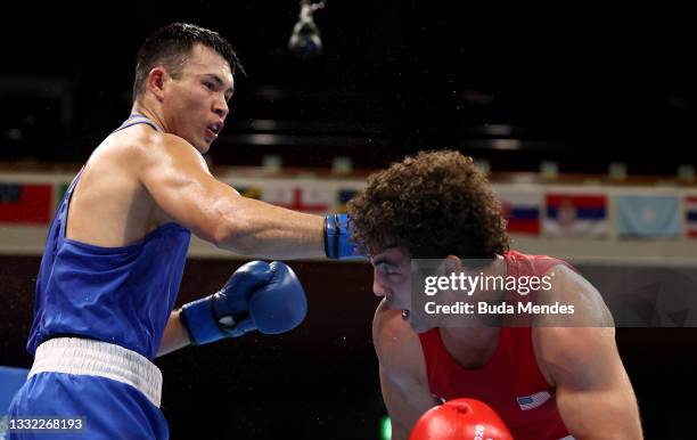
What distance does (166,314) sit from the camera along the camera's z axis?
2.07 metres

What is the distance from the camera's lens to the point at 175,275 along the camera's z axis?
206 centimetres

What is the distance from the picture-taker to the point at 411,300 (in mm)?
1829

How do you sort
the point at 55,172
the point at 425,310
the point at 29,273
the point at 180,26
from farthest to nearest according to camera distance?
the point at 55,172 > the point at 29,273 > the point at 180,26 > the point at 425,310

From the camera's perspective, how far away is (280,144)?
22.5ft

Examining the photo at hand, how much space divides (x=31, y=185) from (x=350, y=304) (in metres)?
2.53

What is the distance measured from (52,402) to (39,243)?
4.02 metres

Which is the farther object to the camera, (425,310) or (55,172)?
(55,172)

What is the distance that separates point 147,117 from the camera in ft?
7.27

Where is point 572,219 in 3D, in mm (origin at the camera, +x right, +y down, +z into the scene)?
(1624, -4, 5895)

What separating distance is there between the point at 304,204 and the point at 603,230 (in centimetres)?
219

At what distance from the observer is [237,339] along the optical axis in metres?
4.14

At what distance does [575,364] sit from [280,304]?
0.92m

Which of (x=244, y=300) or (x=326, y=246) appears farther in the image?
(x=244, y=300)

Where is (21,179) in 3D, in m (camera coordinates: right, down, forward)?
(-2.30, -0.28, 5.70)

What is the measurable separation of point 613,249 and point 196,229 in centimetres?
473

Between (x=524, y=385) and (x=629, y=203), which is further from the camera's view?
(x=629, y=203)

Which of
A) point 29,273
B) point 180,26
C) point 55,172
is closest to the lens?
point 180,26

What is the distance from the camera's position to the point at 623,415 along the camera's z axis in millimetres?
1725

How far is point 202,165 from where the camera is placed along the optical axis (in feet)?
6.37

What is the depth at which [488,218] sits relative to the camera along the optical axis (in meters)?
1.85

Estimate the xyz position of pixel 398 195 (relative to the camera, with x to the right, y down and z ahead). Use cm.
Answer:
(11, -5, 182)

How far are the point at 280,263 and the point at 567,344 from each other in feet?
3.20
